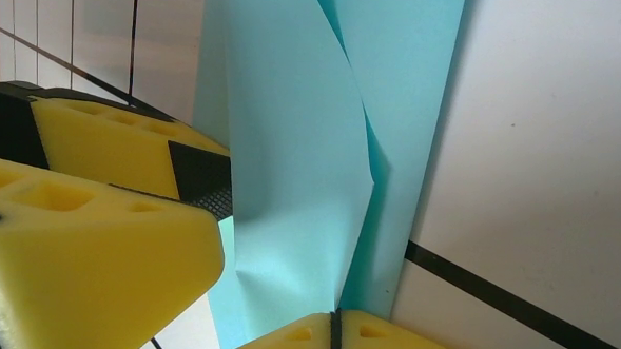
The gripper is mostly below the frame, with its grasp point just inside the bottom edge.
[request] In image space from the wrist cam, does the gripper go up or down toward the paper located at (x=343, y=15)?
[reply] It has to go up to point at the paper located at (x=343, y=15).
[request] Quick check: fingertips to the paper located at (x=343, y=15), along the approach axis, how far? Answer in mm.
[reply] 29 mm or so.
